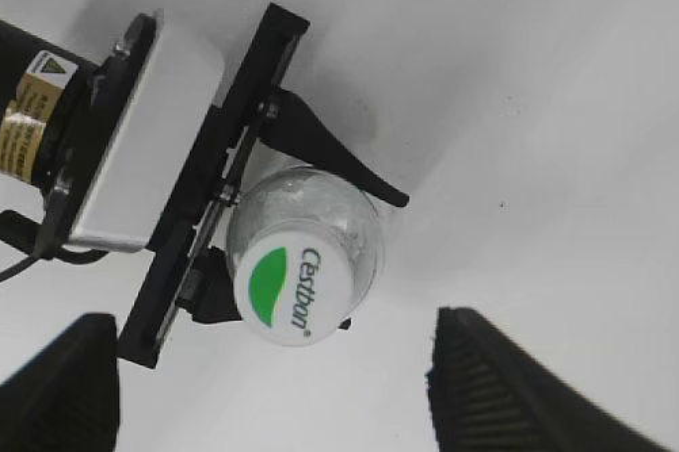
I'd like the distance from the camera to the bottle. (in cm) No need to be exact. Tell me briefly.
In camera coordinates, the bottle has a depth of 17 centimetres.
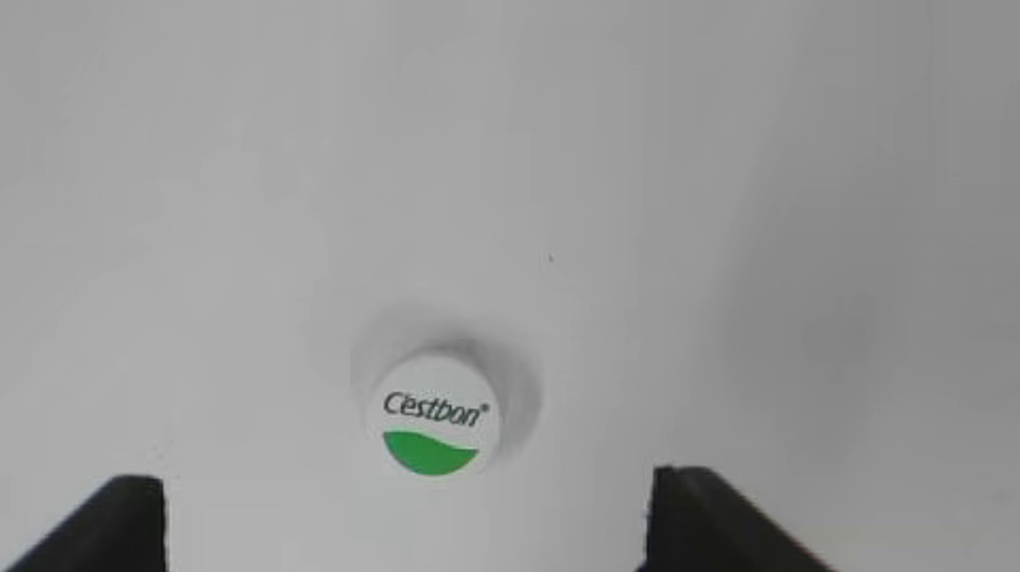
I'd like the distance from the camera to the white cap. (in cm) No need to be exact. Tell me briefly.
In camera coordinates, the white cap has a depth of 22 centimetres.
